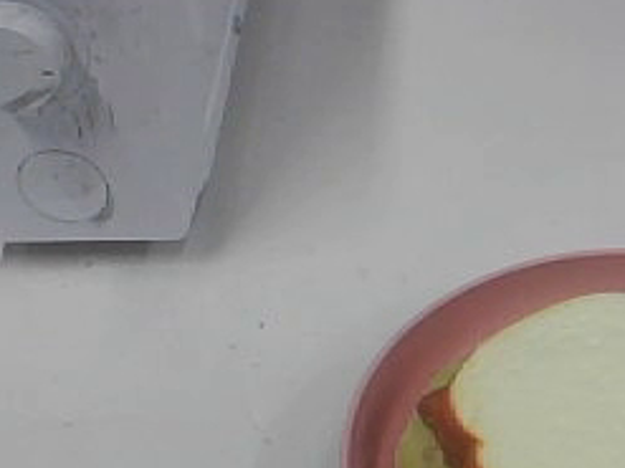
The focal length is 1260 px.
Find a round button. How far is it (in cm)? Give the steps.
Position in the image: (64, 185)
Opposite edges: (18, 185), (107, 185)
Apparent size = 107 - 18 = 89 px
Physical size ≈ 3.6 cm
Depth = focal length × physical size / apparent size = 1260 × 3.6 / 89 = 51.0 cm
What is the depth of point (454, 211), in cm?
56.8
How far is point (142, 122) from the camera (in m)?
0.49
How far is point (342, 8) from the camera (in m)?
0.69
